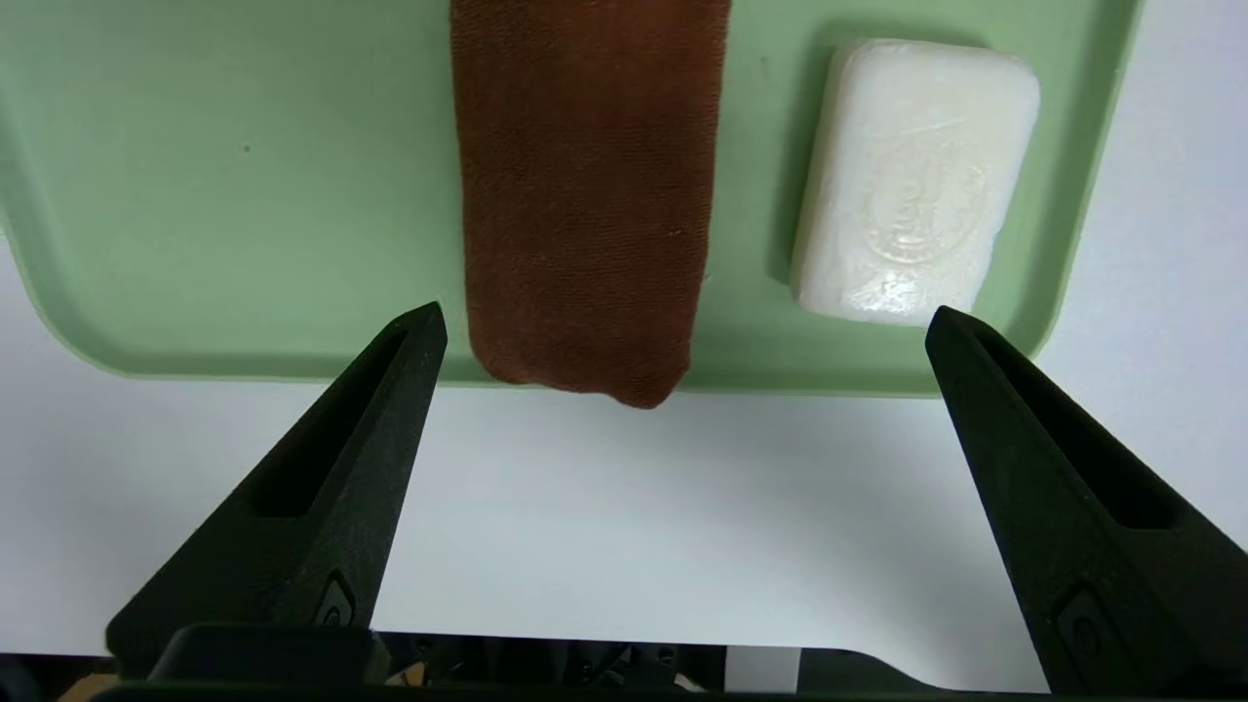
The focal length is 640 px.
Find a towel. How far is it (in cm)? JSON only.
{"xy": [586, 184], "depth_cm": 17.2}
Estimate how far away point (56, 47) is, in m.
0.216
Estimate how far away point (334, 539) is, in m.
0.072
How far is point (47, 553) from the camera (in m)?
0.304
